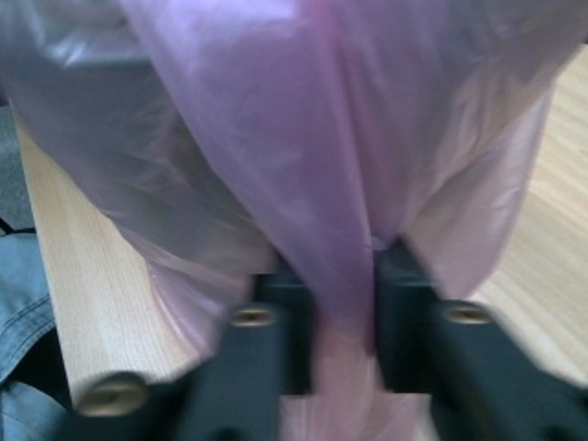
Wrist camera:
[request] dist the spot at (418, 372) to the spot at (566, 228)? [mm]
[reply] 267 millimeters.
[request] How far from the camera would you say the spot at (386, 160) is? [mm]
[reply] 84 millimeters.
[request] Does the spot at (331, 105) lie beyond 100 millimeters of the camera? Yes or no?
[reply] No.
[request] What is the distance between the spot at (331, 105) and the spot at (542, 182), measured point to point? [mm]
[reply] 308 millimeters.
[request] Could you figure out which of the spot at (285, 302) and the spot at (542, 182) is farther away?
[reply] The spot at (542, 182).
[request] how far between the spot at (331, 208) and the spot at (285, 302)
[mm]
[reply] 20 millimeters.
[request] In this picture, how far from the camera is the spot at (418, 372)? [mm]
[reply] 75 millimeters.
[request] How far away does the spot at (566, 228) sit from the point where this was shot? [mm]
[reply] 280 millimeters.
